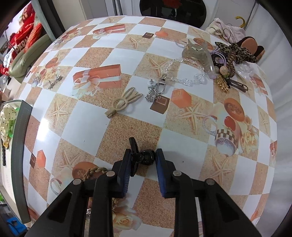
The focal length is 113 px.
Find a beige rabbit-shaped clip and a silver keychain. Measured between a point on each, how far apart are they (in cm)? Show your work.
Beige rabbit-shaped clip: pixel (124, 104), depth ≈ 14.7 cm
Silver keychain: pixel (157, 89), depth ≈ 15.3 cm
Gap across the image ≈ 5.0 cm
Depth gap = 15.3 - 14.7 = 0.6 cm
Distance = sqrt(gap across the image^2 + depth gap^2) = sqrt(5.0^2 + 0.6^2) = 5.0 cm
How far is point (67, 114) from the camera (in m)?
0.145
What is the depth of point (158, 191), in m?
0.116
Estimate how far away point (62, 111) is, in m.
0.147
